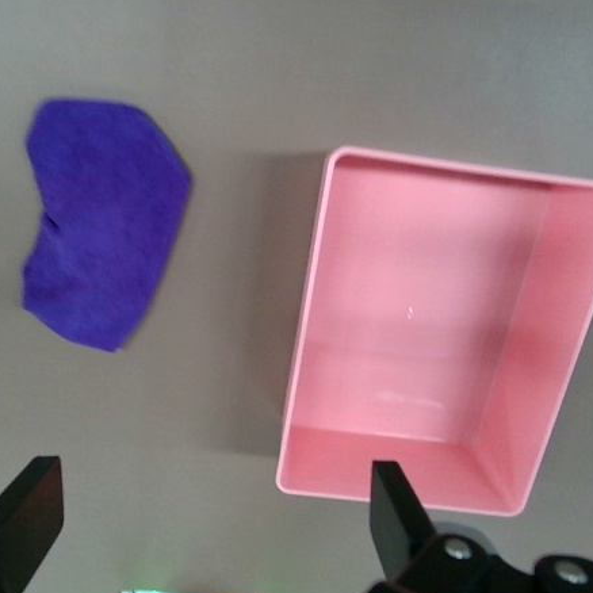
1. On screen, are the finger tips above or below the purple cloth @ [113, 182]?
In the picture, the finger tips are below the purple cloth @ [113, 182].
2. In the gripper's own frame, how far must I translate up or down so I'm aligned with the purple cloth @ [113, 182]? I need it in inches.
Move the gripper 4 inches up.
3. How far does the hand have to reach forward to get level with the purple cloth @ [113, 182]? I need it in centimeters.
Estimated 35 centimeters.
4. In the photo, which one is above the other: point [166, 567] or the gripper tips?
In the photo, the gripper tips are above point [166, 567].
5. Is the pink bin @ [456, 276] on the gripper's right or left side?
Pretty sure it's right.
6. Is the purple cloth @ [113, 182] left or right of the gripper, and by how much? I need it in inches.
It's 5 inches to the left.
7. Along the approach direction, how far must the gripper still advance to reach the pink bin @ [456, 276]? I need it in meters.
Around 0.37 meters to go.
